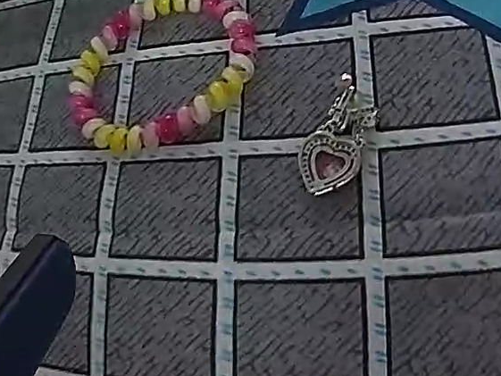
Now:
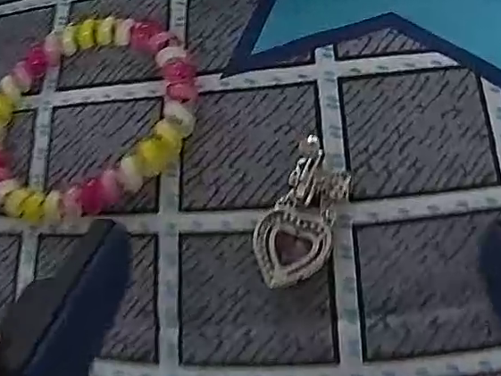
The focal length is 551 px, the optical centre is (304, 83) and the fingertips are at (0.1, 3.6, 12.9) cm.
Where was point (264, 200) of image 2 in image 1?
[308, 129]
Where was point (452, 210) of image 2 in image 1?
[458, 138]
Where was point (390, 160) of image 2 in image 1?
[410, 99]
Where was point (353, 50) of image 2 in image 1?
[382, 14]
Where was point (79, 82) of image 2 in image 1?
[157, 42]
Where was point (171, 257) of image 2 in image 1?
[232, 175]
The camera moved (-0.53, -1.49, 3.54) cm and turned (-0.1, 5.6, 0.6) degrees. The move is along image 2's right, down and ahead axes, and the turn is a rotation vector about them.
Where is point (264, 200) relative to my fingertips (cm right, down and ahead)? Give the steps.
In image 1: (308, 129)
Lens distortion: small
Corrected for the turn = (308, 129) rotated by (0.1, -5.6, -0.6) degrees = (254, 128)
Shift in y = 128 - 200 = -72 px
Pixels from centre = 128 - 83 = 45 px
Depth = (focal length * move down - pixels from centre * move ahead) / shift = (551 * (-1.49) - 45 * 3.54) / (-72) = (-820.99 - 159.3) / (-72) = -980.29 / (-72) = 13.6 cm
Right of the camera = (x - centre x) * depth / focal length = (264 - 304) * 13.6 / 551 = -1.0 cm
Down from the camera = (y - centre y) * depth / focal length = (200 - 83) * 13.6 / 551 = 2.9 cm
From the fingertips = (right, down, depth) - fingertips = (-1.0, 2.9, 13.6) - (0.1, 3.6, 12.9) = (-1.1, -0.7, 0.7) cm
Between the fingers? maybe
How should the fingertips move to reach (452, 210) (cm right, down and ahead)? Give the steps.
In image 1: (458, 138)
Lens distortion: small
Corrected for the turn = (458, 138) rotated by (0.1, -5.6, -0.6) degrees = (402, 135)
Shift in y = 135 - 210 = -75 px
Pixels from centre = 135 - 83 = 52 px
Depth = (focal length * move down - pixels from centre * move ahead) / shift = (551 * (-1.49) - 52 * 3.54) / (-75) = (-820.99 - 184.08) / (-75) = -1005.07 / (-75) = 13.4 cm
Right of the camera ~ 3.7 cm
Down from the camera ~ 3.2 cm
From the fingertips = (right, down, depth) - fingertips = (3.7, 3.2, 13.4) - (0.1, 3.6, 12.9) = (3.6, -0.4, 0.5) cm
Between the fingers? maybe
